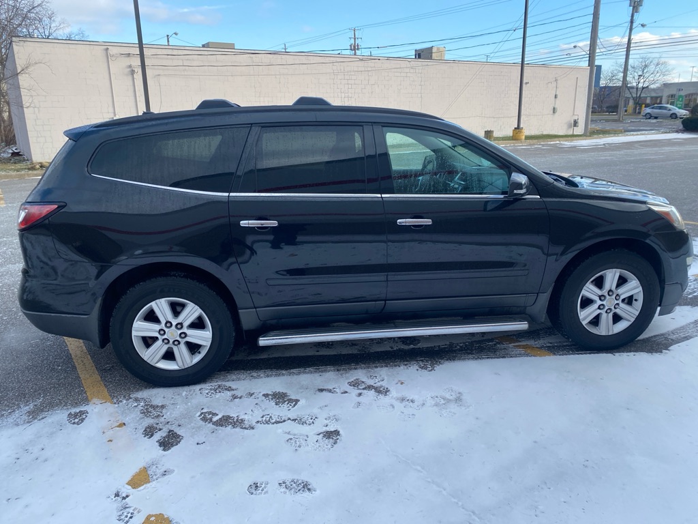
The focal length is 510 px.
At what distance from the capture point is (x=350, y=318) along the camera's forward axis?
3.64 meters

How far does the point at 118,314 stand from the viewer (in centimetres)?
334

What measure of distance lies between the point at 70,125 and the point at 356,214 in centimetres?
2359

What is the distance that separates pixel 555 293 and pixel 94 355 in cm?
358

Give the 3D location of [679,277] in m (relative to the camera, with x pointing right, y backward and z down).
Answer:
(2.47, -3.84, 0.11)

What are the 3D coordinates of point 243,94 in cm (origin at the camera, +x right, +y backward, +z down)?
(-536, -2622, -852)

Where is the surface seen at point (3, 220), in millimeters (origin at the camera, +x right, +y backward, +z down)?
(-6047, -9016, -722)

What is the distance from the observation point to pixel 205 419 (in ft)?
10.3

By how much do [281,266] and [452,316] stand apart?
1.32 m

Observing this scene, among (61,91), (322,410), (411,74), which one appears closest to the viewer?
(322,410)

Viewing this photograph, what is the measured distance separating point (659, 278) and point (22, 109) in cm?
2480

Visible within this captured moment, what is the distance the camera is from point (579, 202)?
11.9 feet

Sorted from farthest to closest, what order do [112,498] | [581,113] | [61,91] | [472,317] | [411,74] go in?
[581,113]
[411,74]
[61,91]
[472,317]
[112,498]

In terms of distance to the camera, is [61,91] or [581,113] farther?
[581,113]

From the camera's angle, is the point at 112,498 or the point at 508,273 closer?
the point at 112,498

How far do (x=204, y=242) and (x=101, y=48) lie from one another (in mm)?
23364

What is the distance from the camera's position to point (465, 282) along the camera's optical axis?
363 centimetres

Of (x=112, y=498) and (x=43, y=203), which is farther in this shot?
(x=43, y=203)

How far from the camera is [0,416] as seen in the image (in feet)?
10.4

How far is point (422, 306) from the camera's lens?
366 cm

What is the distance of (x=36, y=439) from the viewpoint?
2.94 meters

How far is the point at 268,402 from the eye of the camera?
129 inches

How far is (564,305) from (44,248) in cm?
357
